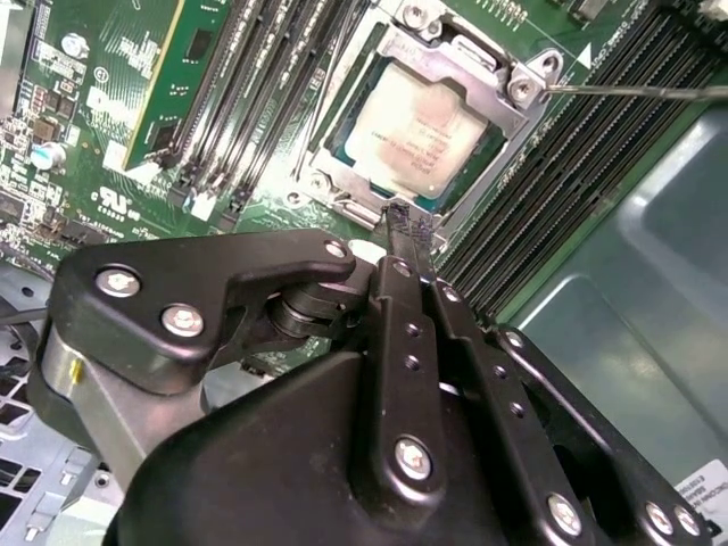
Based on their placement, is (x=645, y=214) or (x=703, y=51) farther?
(x=645, y=214)

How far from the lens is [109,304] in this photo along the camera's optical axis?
0.066 metres

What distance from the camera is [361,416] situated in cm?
7.2

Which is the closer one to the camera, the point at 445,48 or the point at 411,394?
the point at 411,394

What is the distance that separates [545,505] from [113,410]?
0.064 meters

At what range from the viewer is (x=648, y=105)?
0.548 ft

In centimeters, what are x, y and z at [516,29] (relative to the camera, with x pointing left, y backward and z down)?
(-5.4, -15.6, -8.4)

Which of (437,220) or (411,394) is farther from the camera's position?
(437,220)

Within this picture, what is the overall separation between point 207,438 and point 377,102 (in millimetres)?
134

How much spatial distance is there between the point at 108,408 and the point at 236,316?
0.110ft

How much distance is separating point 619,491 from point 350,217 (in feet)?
0.436

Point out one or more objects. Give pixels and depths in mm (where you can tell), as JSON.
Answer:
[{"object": "thin locking lever", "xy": [637, 90]}, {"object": "cpu cover", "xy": [393, 51], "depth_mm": 151}]

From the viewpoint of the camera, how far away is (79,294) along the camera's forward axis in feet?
0.216

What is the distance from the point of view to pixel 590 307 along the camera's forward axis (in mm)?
181

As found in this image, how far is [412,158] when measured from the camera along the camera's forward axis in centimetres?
17.2

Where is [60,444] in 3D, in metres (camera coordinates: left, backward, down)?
(0.147, -0.217, 0.084)

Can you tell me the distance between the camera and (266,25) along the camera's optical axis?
0.502 ft

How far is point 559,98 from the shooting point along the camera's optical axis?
16.8cm
